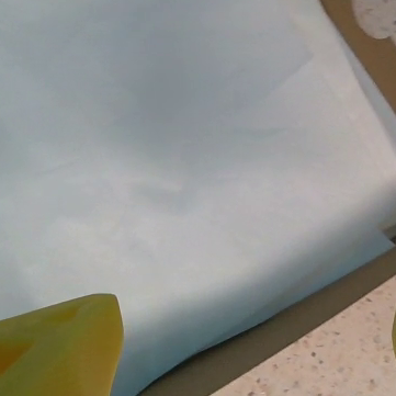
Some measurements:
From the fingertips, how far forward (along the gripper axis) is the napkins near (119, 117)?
approximately 111 mm
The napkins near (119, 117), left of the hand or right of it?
left
